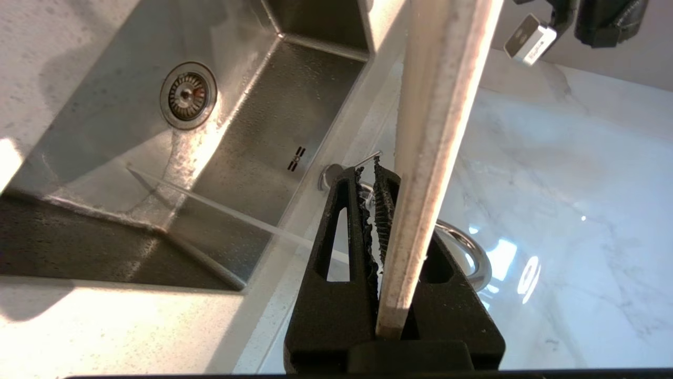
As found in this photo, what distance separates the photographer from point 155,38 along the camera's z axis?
487 mm

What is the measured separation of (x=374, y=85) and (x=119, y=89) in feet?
1.48

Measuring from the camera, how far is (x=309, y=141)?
0.62 m

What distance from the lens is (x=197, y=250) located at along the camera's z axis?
1.926ft

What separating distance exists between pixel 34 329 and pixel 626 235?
813mm

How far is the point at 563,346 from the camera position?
1.797 feet

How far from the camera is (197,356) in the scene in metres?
0.50

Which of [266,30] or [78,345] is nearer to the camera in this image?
[78,345]

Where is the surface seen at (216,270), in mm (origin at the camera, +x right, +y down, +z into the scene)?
(-197, 130, 564)

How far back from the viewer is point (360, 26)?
2.004 ft

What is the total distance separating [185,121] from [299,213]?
0.826ft

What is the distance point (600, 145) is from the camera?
660 mm

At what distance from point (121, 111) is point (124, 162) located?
7.8 centimetres

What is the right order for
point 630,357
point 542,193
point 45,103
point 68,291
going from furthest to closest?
point 542,193
point 630,357
point 68,291
point 45,103

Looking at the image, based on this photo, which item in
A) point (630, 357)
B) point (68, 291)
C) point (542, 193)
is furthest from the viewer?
point (542, 193)

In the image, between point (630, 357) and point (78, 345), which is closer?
point (78, 345)

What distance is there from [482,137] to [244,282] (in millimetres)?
543

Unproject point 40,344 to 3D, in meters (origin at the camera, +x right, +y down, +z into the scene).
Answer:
(-0.239, 0.124, 0.277)

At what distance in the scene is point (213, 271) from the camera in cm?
55.9

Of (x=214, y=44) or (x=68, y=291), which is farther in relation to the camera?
(x=214, y=44)

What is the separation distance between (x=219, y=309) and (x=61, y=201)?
0.26m

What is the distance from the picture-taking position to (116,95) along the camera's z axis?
0.47 meters

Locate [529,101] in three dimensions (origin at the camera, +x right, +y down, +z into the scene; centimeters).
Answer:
(41.2, -19.1, 71.9)
